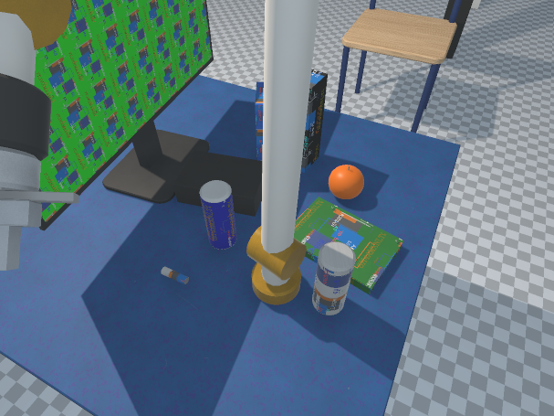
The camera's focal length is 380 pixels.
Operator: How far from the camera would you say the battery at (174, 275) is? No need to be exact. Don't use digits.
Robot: Sixty-six centimetres.
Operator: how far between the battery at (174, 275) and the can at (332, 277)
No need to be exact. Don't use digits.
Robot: Twenty-eight centimetres.
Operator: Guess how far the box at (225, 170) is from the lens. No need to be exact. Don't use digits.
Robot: Seventy-nine centimetres.
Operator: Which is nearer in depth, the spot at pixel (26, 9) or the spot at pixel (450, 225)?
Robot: The spot at pixel (26, 9).
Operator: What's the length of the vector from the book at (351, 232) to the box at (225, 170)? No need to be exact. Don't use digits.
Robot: Twenty-eight centimetres.
